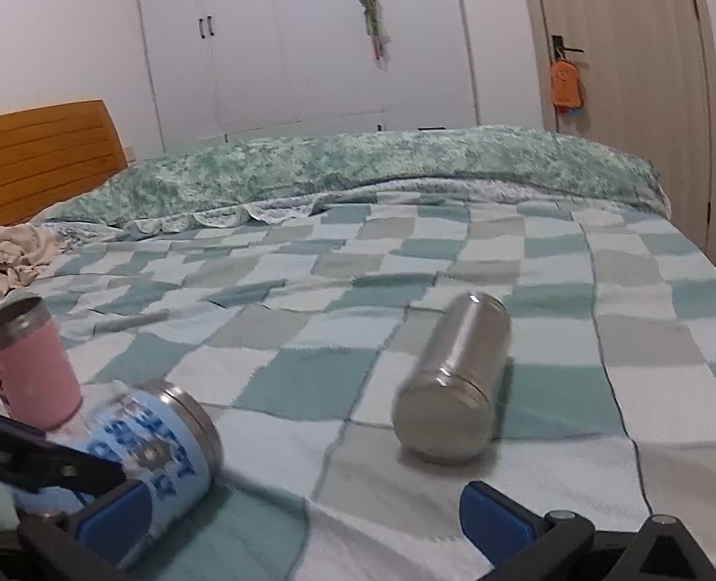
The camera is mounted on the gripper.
(1) What's the camera's distance to the folded green quilt at (370, 168) in cm?
Solution: 109.3
(2) Quick one: depth of the blue cup at (185, 459) in cm?
Solution: 23.5
(3) Which of the point at (417, 373) and the point at (377, 48) is the camera farther from?
Solution: point at (377, 48)
(4) What's the distance to the point at (58, 49) from the camera position in cm?
Solution: 176.4
(5) How far off is the point at (262, 74) from whoever took this picture in cm?
Solution: 226.4
